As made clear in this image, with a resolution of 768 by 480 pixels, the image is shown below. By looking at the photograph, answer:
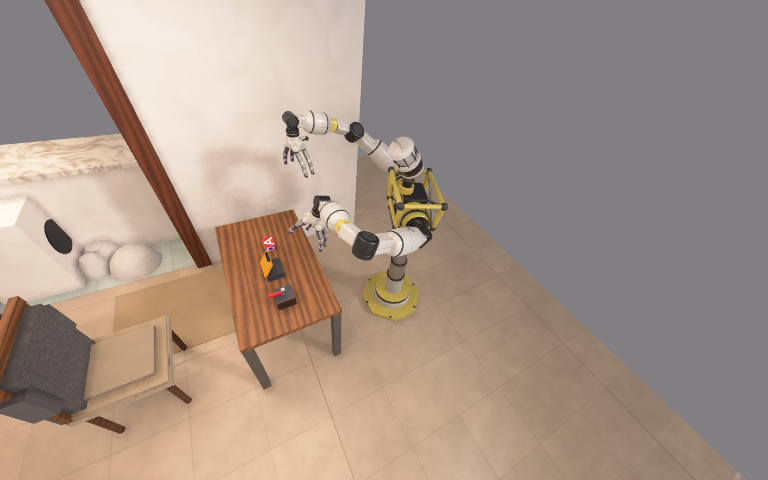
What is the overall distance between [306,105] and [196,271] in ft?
6.58

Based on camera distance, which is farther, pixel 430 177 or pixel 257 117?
pixel 257 117

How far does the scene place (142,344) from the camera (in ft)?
6.09

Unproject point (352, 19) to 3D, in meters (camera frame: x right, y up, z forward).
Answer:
(-0.237, 1.656, 2.098)

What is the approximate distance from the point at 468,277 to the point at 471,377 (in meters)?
1.12

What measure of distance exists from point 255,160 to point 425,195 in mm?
1558

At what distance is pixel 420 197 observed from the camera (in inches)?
76.19

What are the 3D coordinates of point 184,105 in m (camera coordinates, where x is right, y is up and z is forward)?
(-1.398, 0.943, 1.959)

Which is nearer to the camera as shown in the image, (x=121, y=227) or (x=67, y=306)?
(x=67, y=306)

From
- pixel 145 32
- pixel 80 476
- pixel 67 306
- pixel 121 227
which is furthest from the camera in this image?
pixel 121 227

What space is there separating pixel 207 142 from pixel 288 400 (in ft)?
6.91

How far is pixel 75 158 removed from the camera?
7.762ft

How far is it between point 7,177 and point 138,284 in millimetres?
1177

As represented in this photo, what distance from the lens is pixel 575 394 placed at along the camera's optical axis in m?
2.45

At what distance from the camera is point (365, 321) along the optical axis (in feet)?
8.87

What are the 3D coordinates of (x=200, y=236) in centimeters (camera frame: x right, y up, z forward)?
(-177.3, 3.4, 270.0)

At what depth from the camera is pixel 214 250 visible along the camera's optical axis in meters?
2.88

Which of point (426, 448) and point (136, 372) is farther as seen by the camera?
point (426, 448)

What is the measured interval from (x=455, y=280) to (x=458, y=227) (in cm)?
93.3

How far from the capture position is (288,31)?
1961mm

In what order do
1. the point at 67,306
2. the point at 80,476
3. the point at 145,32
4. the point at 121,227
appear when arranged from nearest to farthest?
the point at 145,32 < the point at 80,476 < the point at 67,306 < the point at 121,227

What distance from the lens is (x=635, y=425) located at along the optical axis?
2.33m

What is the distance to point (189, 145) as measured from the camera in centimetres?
213.9
